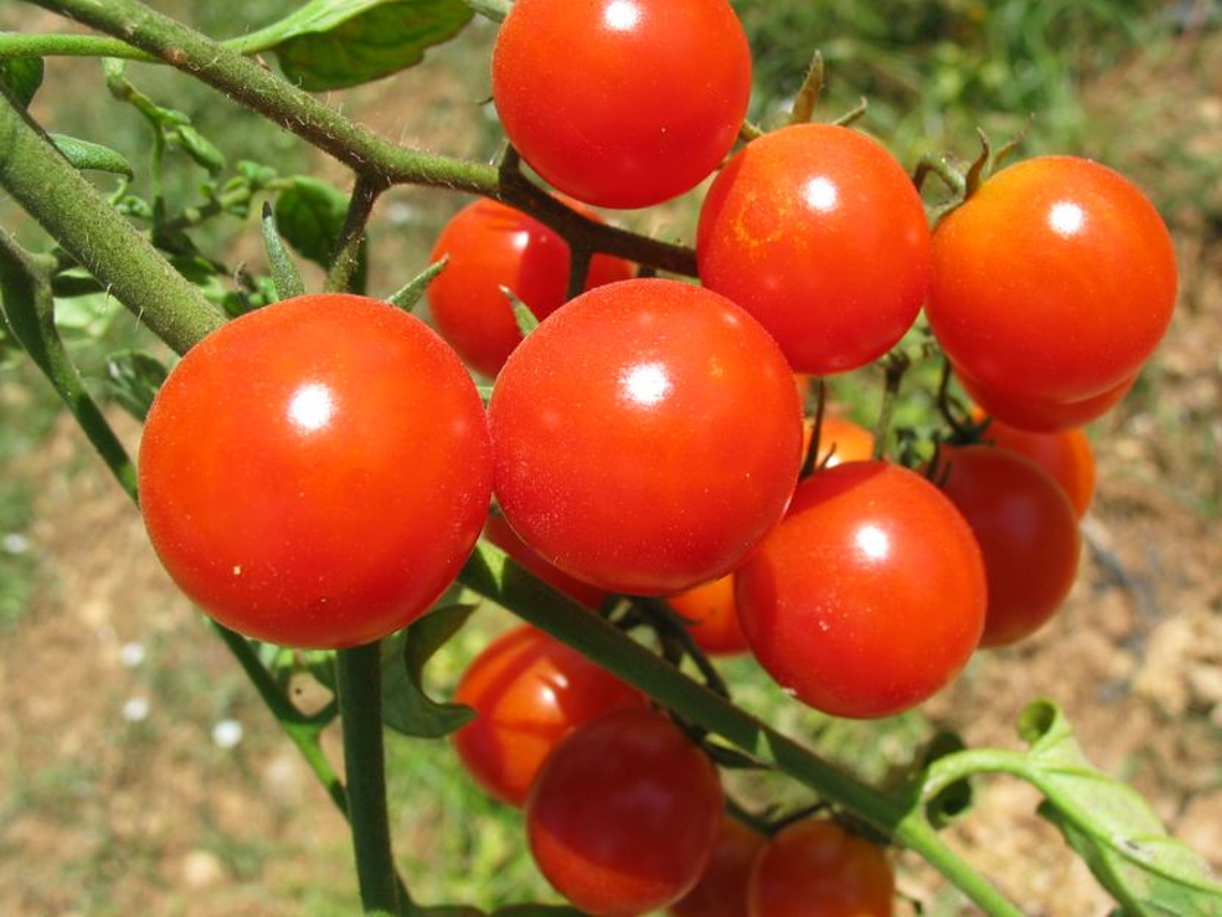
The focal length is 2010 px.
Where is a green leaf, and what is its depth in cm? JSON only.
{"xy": [411, 676], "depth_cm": 19.0}
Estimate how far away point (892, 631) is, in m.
0.19
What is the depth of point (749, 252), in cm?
18.3
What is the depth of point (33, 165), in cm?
16.7
